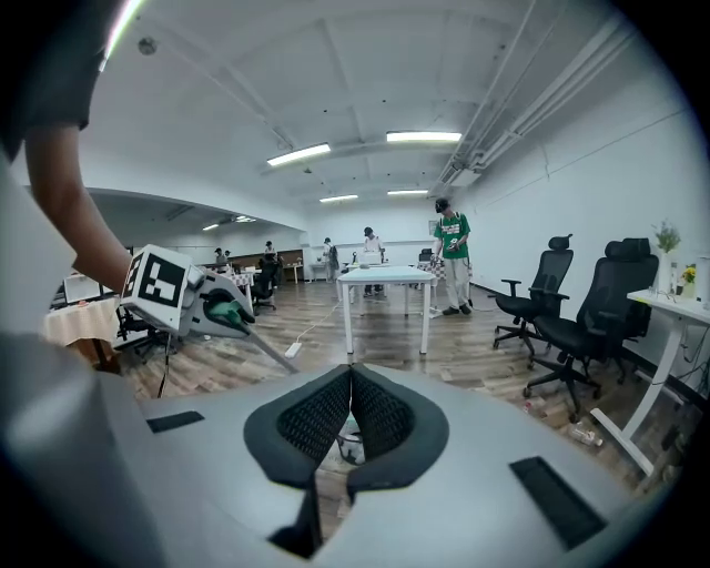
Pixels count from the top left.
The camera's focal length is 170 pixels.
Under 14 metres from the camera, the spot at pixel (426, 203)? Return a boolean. True
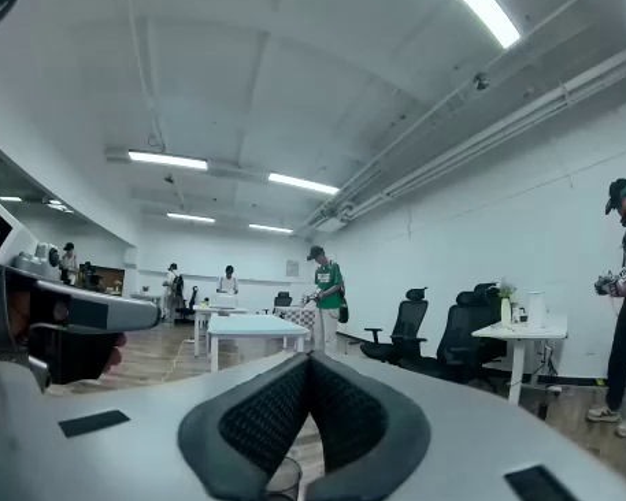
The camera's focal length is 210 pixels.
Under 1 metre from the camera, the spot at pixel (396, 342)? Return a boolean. False
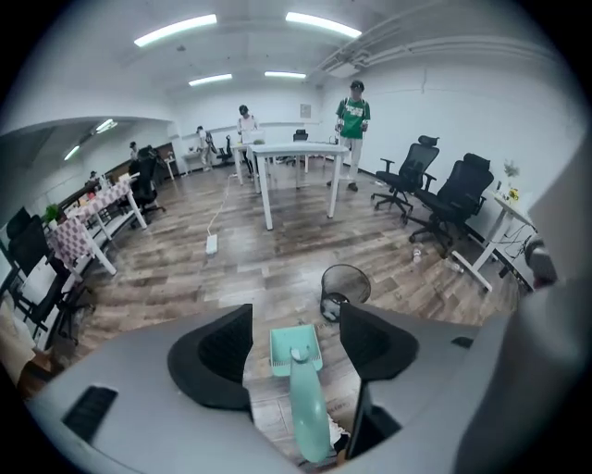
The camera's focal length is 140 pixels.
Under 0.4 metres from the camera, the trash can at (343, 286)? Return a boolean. False
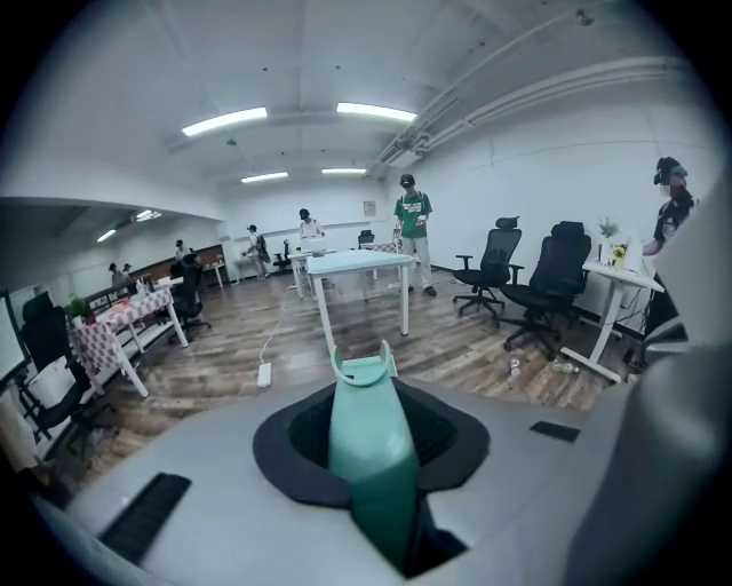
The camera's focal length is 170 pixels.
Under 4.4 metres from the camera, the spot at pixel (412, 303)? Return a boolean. True
